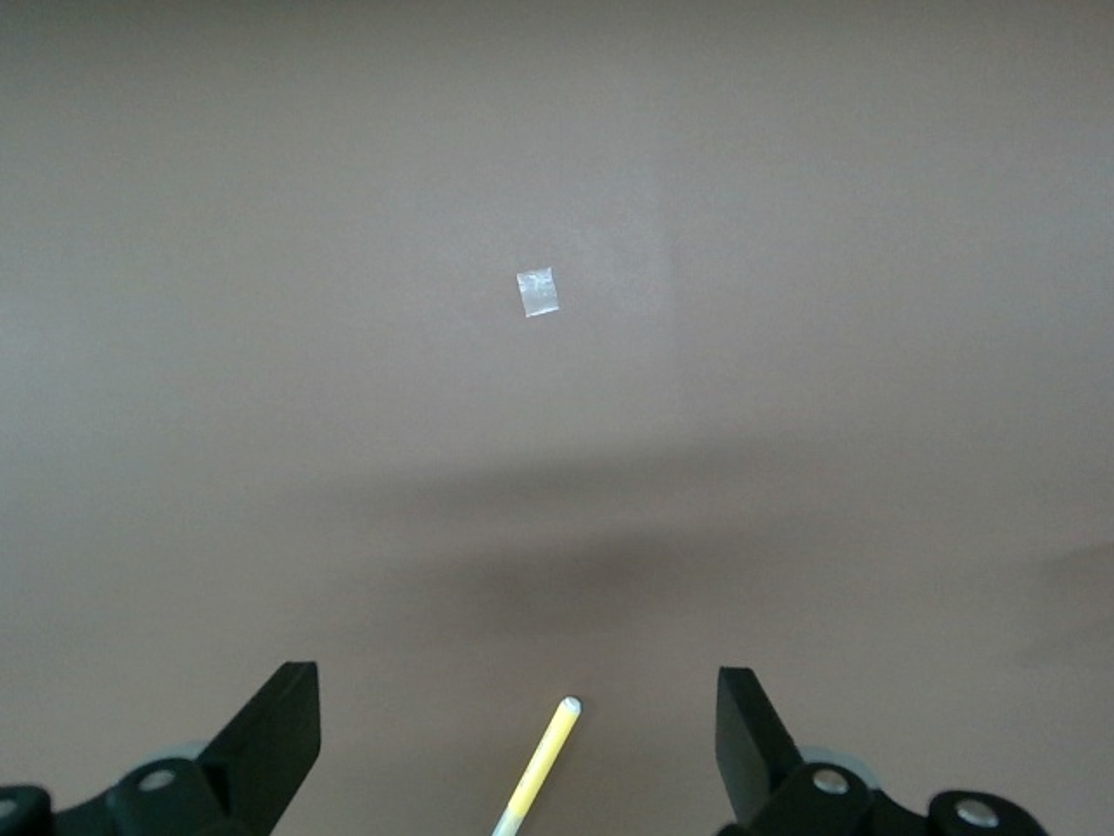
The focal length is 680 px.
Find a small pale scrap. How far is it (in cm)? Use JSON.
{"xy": [535, 286], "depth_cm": 46.6}
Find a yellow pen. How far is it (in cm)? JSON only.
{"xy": [566, 713], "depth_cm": 49.1}
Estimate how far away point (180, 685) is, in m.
0.505
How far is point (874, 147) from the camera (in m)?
0.451
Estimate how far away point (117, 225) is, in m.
0.466
